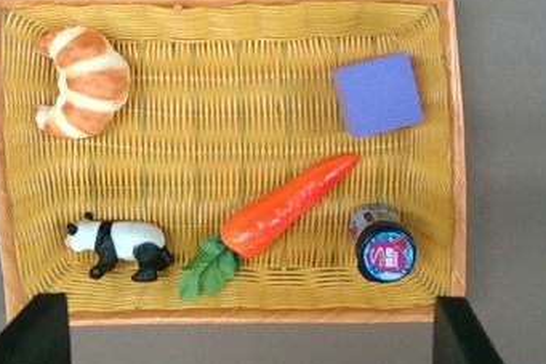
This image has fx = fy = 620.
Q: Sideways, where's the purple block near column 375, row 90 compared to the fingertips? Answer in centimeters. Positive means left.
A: -8.1
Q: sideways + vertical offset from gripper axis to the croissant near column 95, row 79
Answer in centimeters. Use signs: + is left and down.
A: [15.6, -4.6]
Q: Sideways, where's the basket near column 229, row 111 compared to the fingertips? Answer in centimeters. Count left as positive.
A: 4.7
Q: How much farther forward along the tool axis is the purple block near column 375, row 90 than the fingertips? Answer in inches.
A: 14.2
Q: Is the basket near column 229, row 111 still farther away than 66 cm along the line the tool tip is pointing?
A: No.
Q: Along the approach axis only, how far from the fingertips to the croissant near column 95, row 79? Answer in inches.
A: 14.6
